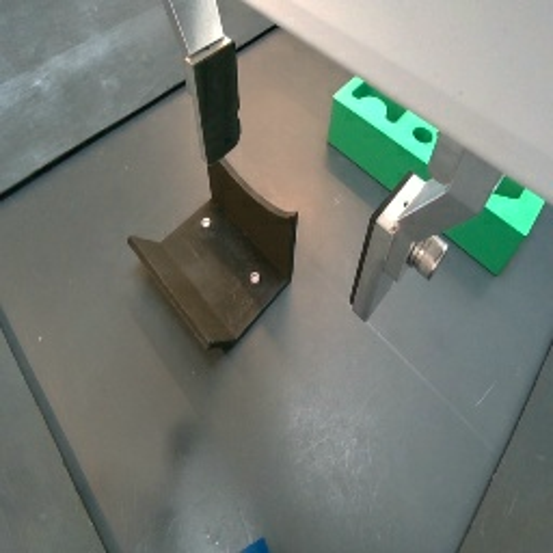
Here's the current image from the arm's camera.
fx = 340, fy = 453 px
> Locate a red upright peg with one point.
No red upright peg in this image
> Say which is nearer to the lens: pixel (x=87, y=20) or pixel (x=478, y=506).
Pixel (x=478, y=506)
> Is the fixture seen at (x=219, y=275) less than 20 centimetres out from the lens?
No
